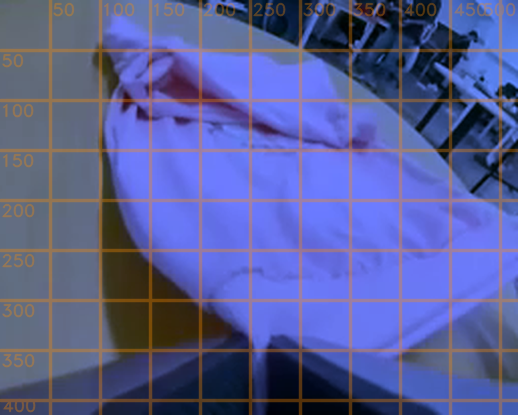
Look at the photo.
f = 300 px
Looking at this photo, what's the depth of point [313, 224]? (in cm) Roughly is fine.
25
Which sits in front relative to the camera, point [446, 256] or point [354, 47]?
point [446, 256]
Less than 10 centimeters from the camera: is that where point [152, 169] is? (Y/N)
N
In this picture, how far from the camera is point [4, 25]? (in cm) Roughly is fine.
32
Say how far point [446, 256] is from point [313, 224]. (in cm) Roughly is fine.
11
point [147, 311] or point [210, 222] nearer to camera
point [147, 311]
